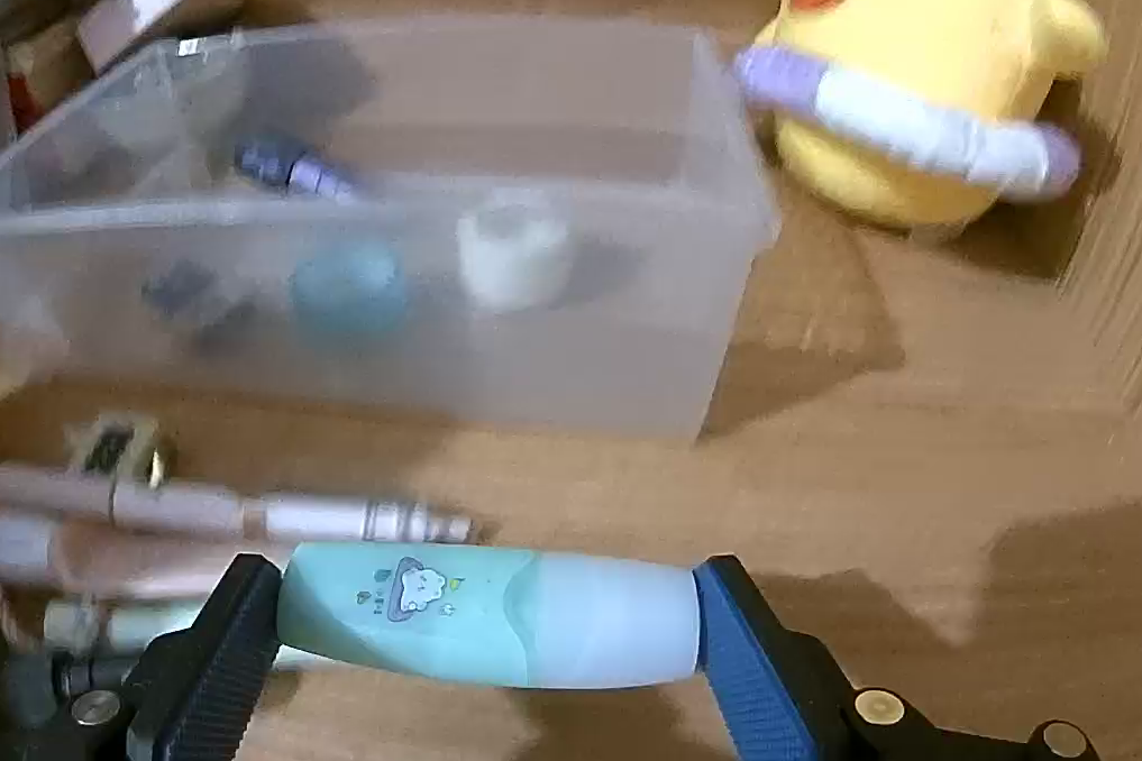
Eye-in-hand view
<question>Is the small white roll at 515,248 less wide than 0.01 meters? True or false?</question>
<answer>False</answer>
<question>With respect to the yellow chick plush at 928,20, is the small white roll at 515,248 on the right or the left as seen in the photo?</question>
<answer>Left</answer>
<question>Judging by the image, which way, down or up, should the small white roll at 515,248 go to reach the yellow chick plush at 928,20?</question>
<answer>Up</answer>
